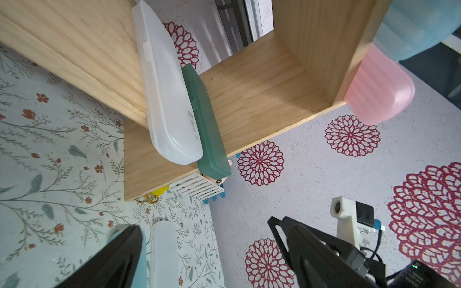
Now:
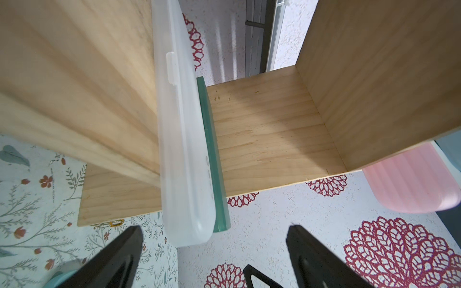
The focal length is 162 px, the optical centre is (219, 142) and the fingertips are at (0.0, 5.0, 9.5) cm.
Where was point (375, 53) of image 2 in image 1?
out of view
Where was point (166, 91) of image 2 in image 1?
[145, 67]
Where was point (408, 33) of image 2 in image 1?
out of view
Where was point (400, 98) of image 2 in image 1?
[334, 18]
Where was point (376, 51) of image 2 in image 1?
out of view
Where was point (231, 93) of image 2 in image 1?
[221, 72]
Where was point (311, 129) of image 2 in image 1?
[293, 80]
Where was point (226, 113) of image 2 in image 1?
[218, 89]
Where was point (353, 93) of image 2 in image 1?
[311, 32]
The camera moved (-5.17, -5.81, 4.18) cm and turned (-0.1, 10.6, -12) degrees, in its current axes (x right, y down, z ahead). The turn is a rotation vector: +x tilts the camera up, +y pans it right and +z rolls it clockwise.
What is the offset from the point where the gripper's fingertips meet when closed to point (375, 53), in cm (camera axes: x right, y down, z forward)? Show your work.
Match in image 1: out of view, so can't triangulate
Estimated depth: about 15.3 cm
Right of the camera: about 14.9 cm
Down from the camera: about -7.9 cm
From the fingertips = (right, down, depth) - fingertips = (14.9, -7.9, 15.3) - (0.0, 5.0, 9.5) = (14.9, -12.9, 5.8) cm
Between the fingers? no
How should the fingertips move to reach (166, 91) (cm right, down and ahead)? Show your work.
Match in image 1: (145, 67)
Lens distortion: small
Without the rotation = (145, 67) rotated by (0.1, -10.6, 12) degrees = (125, 41)
Parallax in y = 41 - 91 = -50 px
Pixels from centre = 41 - 142 = -101 px
Depth = (focal length * move down - pixels from centre * move ahead) / parallax = (162 * (-5.81) - (-101) * 4.18) / (-50) = (-941.22 - (-422.18)) / (-50) = -519.04 / (-50) = 10.4 cm
Right of the camera: about -3.4 cm
Down from the camera: about -3.1 cm
From the fingertips = (right, down, depth) - fingertips = (-3.4, -3.1, 10.4) - (0.0, 5.0, 9.5) = (-3.4, -8.1, 0.9) cm
Between the fingers? no
